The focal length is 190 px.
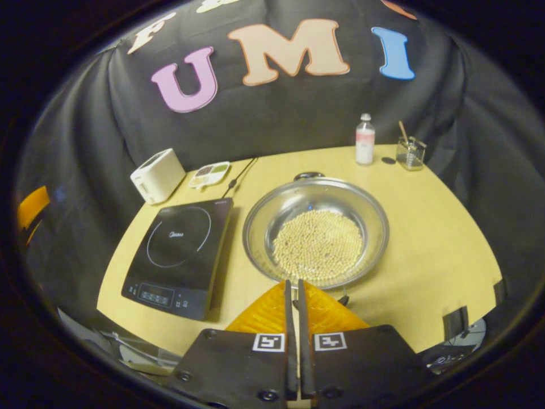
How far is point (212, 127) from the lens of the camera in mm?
642

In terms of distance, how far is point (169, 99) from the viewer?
1.728 feet

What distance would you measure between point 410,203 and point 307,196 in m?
0.281

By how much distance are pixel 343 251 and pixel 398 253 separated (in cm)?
11.9

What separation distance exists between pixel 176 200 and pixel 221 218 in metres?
0.330

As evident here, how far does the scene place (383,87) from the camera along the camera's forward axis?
1.464 ft

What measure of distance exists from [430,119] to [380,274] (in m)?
0.785

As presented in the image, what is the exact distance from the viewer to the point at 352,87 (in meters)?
0.475

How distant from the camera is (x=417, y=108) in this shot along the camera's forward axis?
0.467 m

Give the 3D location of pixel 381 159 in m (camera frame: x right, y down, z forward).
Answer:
(0.395, -0.191, 0.568)

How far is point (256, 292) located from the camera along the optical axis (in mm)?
303

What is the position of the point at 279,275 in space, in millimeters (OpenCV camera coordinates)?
(9, 137, 288)

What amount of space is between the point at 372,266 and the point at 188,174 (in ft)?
2.694

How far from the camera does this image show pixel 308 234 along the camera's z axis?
0.387 meters

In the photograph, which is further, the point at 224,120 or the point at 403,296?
the point at 224,120

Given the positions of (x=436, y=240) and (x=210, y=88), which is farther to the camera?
(x=210, y=88)

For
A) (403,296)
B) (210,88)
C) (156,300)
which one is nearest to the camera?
(403,296)

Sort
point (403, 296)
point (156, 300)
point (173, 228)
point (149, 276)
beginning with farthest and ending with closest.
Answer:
point (173, 228) → point (149, 276) → point (156, 300) → point (403, 296)

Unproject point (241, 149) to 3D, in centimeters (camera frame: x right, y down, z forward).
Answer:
(-13.2, -25.8, 72.3)

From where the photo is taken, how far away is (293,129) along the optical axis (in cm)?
64.2

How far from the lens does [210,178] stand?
67.2 centimetres

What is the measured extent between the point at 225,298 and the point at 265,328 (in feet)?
0.910

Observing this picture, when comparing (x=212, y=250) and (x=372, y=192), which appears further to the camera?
(x=372, y=192)
